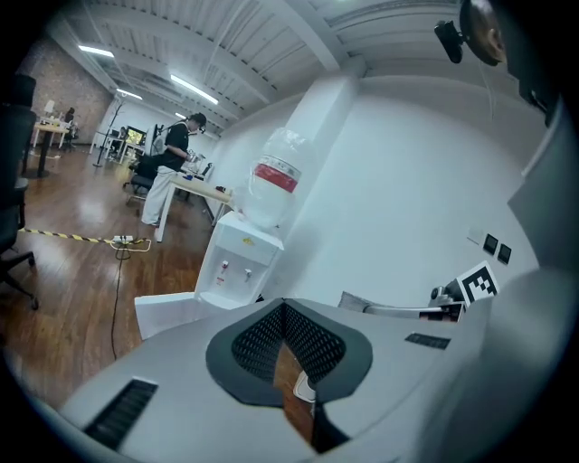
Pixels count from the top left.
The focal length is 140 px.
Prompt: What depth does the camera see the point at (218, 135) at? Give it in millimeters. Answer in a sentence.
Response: The estimated depth of the point at (218, 135) from the camera is 4046 mm.

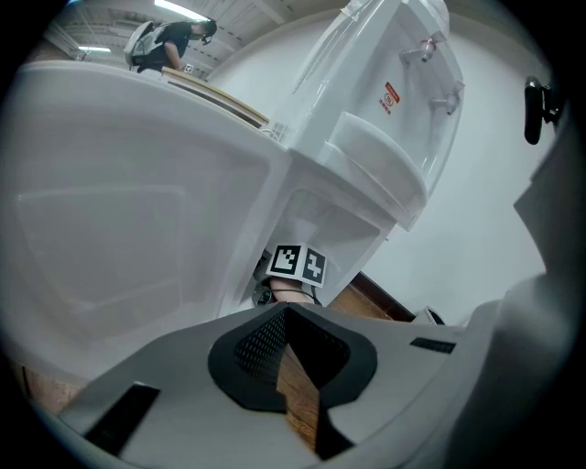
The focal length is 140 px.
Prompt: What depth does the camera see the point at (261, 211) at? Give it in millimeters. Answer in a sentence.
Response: The estimated depth of the point at (261, 211) from the camera is 144 mm.

